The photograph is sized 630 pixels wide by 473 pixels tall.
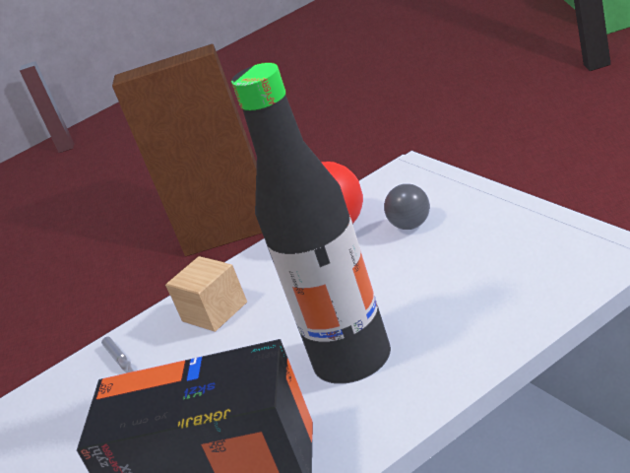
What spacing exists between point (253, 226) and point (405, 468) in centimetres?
224.2

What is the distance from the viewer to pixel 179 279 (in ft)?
2.586

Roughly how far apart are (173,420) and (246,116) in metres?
0.192

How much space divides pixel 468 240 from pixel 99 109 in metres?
3.569

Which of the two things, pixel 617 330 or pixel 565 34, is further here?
pixel 565 34

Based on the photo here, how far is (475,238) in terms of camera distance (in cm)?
78.9

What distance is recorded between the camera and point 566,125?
9.426 ft

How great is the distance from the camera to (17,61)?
389.1 cm

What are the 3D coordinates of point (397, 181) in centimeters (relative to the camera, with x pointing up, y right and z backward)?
(5.2, 7.8, -90.7)

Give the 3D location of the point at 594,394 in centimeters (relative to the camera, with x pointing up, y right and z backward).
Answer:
(-14.4, 25.4, -86.7)

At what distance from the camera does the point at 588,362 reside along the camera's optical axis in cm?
84.8

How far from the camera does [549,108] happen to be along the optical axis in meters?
2.993

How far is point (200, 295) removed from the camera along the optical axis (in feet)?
2.505

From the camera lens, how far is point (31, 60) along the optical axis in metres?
3.924

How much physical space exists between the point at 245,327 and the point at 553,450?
316mm

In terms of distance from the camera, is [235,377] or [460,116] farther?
[460,116]
